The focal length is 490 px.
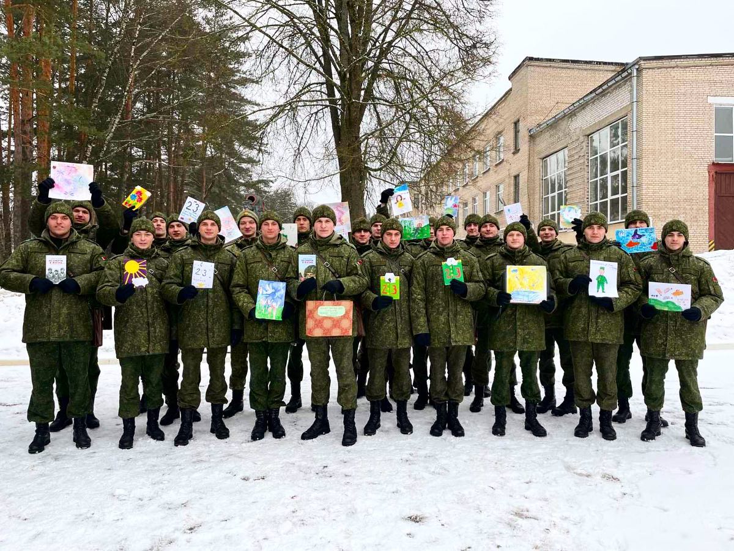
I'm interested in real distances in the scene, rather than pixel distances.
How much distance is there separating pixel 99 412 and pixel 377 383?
3.47 m

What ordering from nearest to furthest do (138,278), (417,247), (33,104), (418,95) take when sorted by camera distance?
(138,278) → (417,247) → (418,95) → (33,104)

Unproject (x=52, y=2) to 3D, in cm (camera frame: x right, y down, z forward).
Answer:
(-928, -805, 1443)

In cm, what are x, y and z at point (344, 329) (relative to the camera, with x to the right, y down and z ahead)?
(-22, 52, 476)

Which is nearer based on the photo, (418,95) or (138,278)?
(138,278)

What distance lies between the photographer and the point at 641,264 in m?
4.97

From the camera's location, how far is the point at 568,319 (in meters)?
5.03

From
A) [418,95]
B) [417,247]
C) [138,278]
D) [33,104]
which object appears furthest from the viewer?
[33,104]

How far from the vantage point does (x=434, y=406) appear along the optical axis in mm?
5340

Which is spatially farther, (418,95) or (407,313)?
(418,95)

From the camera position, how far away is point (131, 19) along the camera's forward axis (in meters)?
17.2

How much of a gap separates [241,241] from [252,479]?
2921 millimetres

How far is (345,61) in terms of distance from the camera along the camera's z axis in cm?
1101

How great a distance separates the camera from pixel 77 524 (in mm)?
3209

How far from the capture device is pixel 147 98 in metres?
20.2

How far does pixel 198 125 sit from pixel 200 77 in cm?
332

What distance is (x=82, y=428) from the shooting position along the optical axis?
4.74 metres

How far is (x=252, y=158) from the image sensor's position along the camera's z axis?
1406 centimetres

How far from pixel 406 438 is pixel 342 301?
1.52 m

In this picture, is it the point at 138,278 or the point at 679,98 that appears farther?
the point at 679,98

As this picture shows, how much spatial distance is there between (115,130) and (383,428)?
17.0 meters

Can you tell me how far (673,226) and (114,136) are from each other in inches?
721

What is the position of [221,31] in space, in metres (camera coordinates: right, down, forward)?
(-3.29, -5.49, 11.01)
